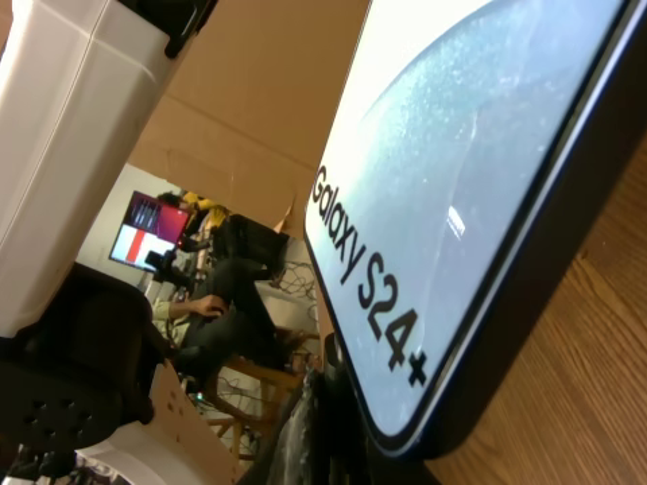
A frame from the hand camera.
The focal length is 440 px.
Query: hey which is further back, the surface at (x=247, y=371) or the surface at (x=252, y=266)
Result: The surface at (x=252, y=266).
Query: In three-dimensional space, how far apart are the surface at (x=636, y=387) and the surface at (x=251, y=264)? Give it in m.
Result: 3.25 m.
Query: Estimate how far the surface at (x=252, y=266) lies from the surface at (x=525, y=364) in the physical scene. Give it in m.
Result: 3.16 m.
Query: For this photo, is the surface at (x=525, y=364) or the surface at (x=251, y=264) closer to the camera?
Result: The surface at (x=525, y=364).
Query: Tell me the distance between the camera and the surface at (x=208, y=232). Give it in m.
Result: 3.34 m.
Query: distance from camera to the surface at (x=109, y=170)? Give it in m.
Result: 0.21 m.
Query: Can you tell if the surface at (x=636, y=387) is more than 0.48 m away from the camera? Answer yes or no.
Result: No.
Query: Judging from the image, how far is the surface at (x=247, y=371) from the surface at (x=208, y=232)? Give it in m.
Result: 1.51 m.
